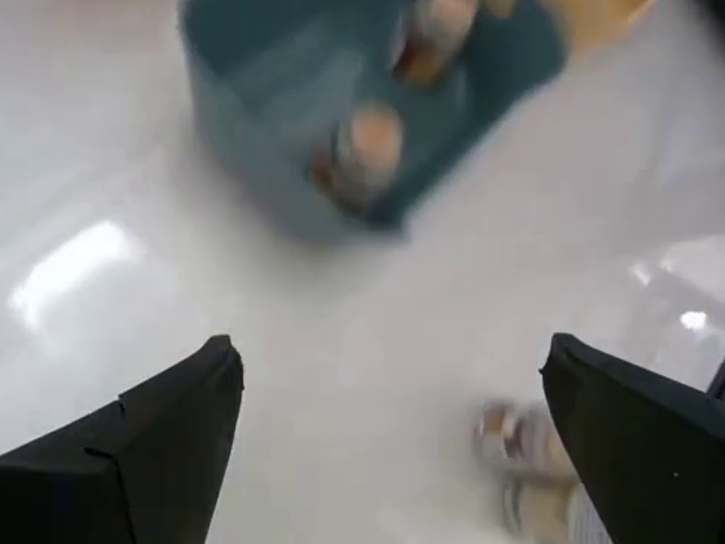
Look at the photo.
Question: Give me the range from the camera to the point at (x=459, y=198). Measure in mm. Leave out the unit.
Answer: 339

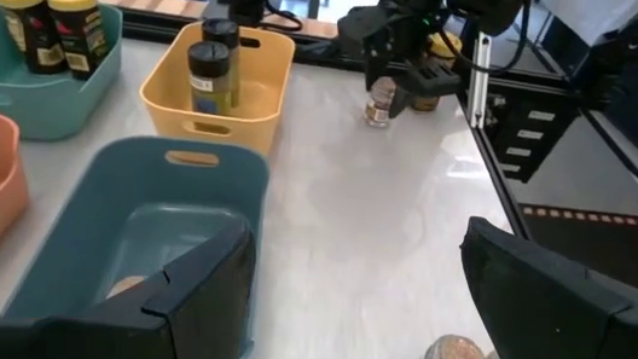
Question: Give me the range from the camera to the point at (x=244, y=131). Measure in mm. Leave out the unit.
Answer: 387

